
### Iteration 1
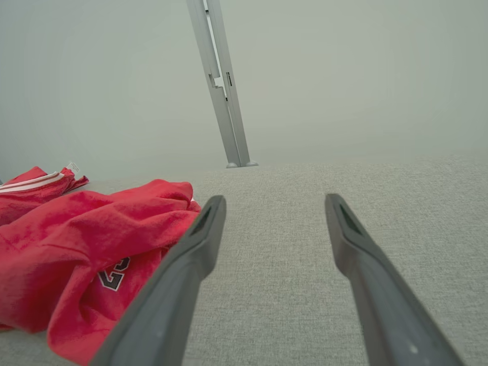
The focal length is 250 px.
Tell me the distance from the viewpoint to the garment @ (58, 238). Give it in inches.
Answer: Approximately 7.9 inches.

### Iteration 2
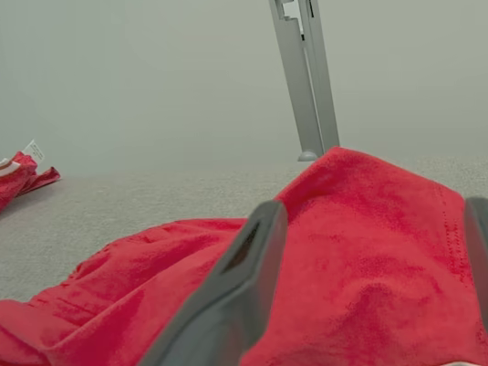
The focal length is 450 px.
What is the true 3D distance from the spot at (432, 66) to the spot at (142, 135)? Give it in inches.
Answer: Estimated: 22.0 inches.
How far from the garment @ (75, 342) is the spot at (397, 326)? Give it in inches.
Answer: ~5.9 inches
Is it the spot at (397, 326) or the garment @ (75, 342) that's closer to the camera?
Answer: The spot at (397, 326) is closer.
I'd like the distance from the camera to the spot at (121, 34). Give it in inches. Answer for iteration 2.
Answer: Around 32.9 inches.
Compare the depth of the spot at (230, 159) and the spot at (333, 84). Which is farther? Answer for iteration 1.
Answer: The spot at (230, 159) lies farther out.
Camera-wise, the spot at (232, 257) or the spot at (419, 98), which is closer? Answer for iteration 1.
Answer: The nearer one is the spot at (232, 257).
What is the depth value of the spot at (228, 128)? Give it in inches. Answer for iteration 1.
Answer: I'd estimate 29.7 inches.
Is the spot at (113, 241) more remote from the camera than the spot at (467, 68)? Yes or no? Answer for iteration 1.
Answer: no
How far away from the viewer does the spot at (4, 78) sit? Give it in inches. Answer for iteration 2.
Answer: The depth is 38.5 inches.
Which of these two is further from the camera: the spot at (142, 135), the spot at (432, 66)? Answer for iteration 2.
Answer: The spot at (142, 135), I'd say.
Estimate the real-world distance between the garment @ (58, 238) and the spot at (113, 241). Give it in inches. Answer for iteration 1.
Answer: Somewhere around 1.5 inches.
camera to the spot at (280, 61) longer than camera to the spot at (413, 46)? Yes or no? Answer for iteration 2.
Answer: yes
